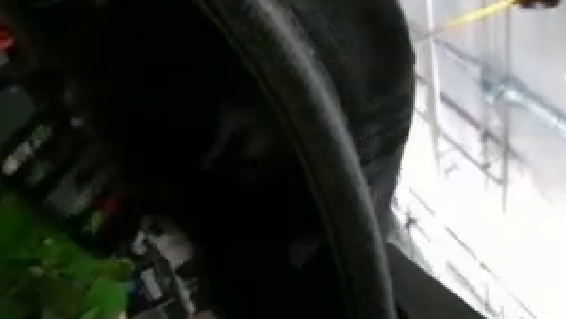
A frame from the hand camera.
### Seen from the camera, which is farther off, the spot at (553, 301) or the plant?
Of the spot at (553, 301) and the plant, the more remote from the camera is the spot at (553, 301).

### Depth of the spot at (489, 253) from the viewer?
In camera coordinates, the spot at (489, 253) has a depth of 4.1 m.

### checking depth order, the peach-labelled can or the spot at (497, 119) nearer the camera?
This photo doesn't show any peach-labelled can.

